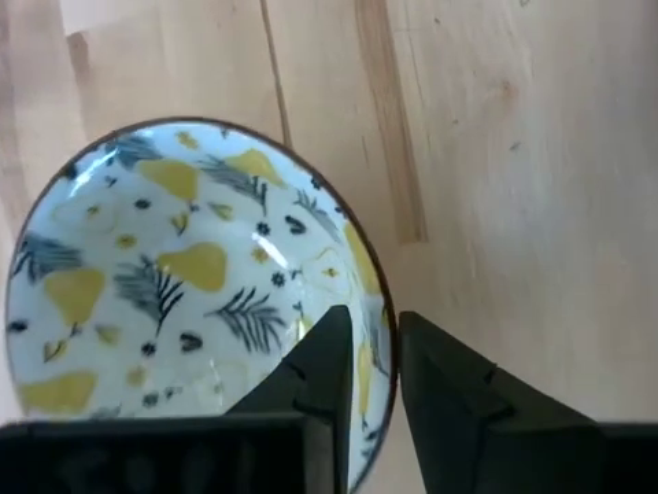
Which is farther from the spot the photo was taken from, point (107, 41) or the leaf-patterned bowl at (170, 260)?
Point (107, 41)
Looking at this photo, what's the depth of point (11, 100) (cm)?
19.3 centimetres
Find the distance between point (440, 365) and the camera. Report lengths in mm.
75 millimetres
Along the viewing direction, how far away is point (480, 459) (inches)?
2.3 inches
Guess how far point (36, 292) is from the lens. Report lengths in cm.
13.3 centimetres
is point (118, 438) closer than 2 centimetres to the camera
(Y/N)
N
